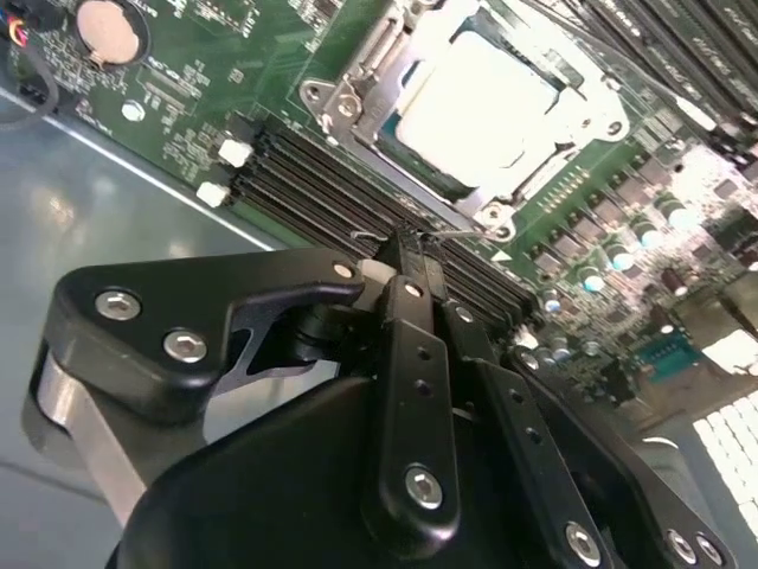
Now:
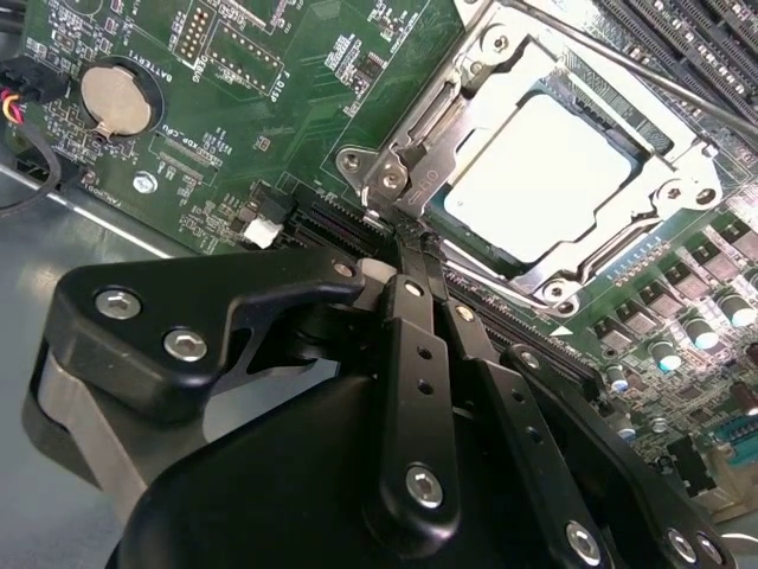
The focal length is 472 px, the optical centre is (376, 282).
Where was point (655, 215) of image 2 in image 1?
[573, 144]
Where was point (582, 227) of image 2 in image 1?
[513, 153]
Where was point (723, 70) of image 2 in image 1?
[621, 14]
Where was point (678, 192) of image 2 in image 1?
[590, 123]
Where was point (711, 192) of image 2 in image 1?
[619, 125]
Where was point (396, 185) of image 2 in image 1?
[351, 113]
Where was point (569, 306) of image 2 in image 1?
[506, 231]
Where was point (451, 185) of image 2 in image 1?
[401, 115]
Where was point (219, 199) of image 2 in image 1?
[198, 128]
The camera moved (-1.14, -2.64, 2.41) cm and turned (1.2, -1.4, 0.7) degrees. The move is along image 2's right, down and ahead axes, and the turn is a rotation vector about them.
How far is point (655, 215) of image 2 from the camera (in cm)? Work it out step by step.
Same point in image 1: (573, 144)
Lens distortion: small
With the camera's turn undone = (573, 144) rotated by (-1.2, 1.4, -0.7) degrees = (584, 151)
Shift in x = 584 - 655 = -71 px
Pixels from centre = 584 - 376 = 208 px
Depth = (focal length * move right - pixels from centre * move ahead) / shift = (472 * (-1.14) - 208 * 2.41) / (-71) = (-538.08 - 501.28) / (-71) = -1039.36 / (-71) = 14.6 cm
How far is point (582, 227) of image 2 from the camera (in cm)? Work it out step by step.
Same point in image 1: (513, 153)
Lens distortion: small
With the camera's turn undone = (513, 153) rotated by (-1.2, 1.4, -0.7) degrees = (523, 161)
Shift in y = 161 - 227 = -66 px
Pixels from centre = 161 - 282 = -121 px
Depth = (focal length * move down - pixels from centre * move ahead) / shift = (472 * (-2.64) - (-121) * 2.41) / (-66) = (-1246.08 - (-291.61)) / (-66) = -954.47 / (-66) = 14.5 cm
